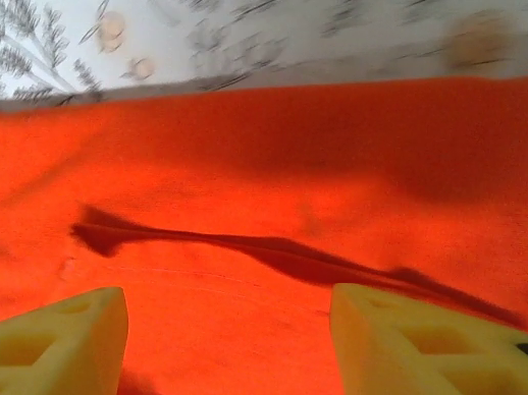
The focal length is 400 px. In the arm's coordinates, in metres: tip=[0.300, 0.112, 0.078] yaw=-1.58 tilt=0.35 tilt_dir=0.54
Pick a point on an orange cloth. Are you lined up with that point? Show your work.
Orange cloth: at (224, 206)
Where the gripper would land: (252, 233)
Gap right in the image ≈ -0.009 m
Gap up in the image ≈ 0.010 m
Image right, in the arm's axes = (cos(yaw), sin(yaw)) = (cos(-1.58), sin(-1.58)) = (-0.009, -1.000)
Image up, in the arm's axes = (-sin(yaw), cos(yaw)) = (1.000, -0.009)
Move = gap right × image right + gap up × image up = -0.009 × (-0.009, -1.000) + 0.010 × (1.000, -0.009) = (0.010, 0.009) m
Target = tip + move = (0.300, 0.112) + (0.010, 0.009) = (0.310, 0.121) m
Length of the move = √(0.010² + 0.009²) = 0.013 m
Lined up (within 0.02 m)? 0.013 < 0.02, so yes
